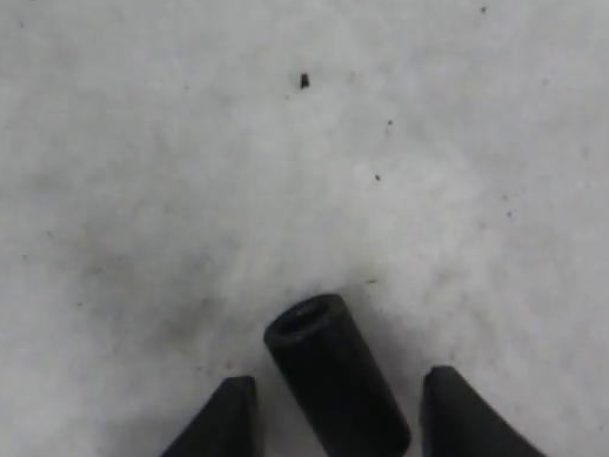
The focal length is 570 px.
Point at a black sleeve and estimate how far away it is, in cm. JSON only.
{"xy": [338, 385], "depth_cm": 11.2}
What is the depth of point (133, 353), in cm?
12.5
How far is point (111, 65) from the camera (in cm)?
11.0
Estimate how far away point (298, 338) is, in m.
0.110
